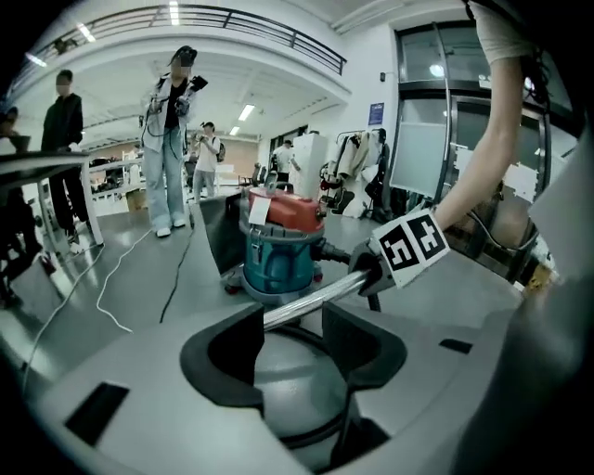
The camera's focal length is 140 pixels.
> The vacuum cleaner at <278, 255> or the spot at pixel <406, 163>, farther from camera?
spot at pixel <406, 163>
> Roughly how far is the spot at pixel <357, 177> from the vacuum cleaner at <278, 255> in the actual scene? Report lengths in centimetres. Digits only.
231
> Which of the spot at pixel <208, 237> or the spot at pixel <356, 112> is the shorter distance from the camera?
spot at pixel <208, 237>
> Does the spot at pixel <398, 176> lie farther from the camera than the spot at pixel <288, 342>? Write 1 for yes and 0 for no.
1
> distance camera the spot at pixel <281, 106>
Report lengths in centimetres. Digits only.
304
> Depth to the spot at pixel <357, 177>, please. Report lengths in centimetres. Digits only.
218
> What distance is there between the spot at pixel <398, 176> and the spot at pixel <281, 106>? Report lengths in centimetres. Digits only.
346
